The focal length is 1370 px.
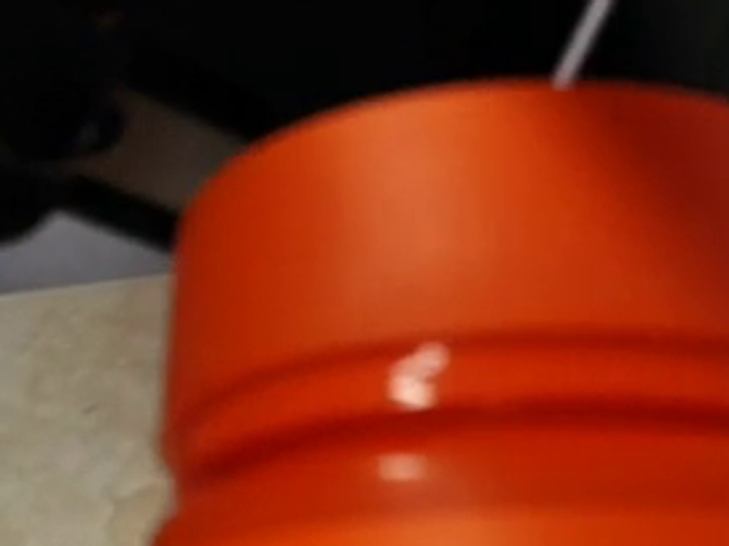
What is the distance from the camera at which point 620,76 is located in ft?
0.442

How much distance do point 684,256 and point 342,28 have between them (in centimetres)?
6.3

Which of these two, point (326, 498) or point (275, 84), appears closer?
point (326, 498)

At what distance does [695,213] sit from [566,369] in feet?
0.037

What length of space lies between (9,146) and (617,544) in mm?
62

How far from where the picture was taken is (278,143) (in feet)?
0.258

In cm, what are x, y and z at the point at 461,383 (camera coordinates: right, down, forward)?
(0.5, 0.5, 6.6)

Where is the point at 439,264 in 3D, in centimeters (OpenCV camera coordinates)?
(0.4, 0.0, 6.9)

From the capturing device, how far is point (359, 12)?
125 mm

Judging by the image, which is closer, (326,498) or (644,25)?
(326,498)

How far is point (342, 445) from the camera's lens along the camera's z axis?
70 millimetres

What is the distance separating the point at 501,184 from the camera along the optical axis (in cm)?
7.0

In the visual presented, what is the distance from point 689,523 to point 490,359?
13 mm

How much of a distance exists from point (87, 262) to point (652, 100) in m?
0.670

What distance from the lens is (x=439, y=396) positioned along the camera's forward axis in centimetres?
6.7

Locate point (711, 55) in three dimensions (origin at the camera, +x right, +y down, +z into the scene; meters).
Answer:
(0.033, -0.021, 0.127)

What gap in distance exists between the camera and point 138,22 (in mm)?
114

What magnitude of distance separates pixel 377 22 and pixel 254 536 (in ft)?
0.224

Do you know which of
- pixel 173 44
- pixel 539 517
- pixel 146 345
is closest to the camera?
pixel 539 517

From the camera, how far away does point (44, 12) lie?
0.103 meters

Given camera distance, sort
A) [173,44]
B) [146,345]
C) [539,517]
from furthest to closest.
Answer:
1. [146,345]
2. [173,44]
3. [539,517]

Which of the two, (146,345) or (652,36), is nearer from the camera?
(652,36)

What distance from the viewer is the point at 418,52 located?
130mm
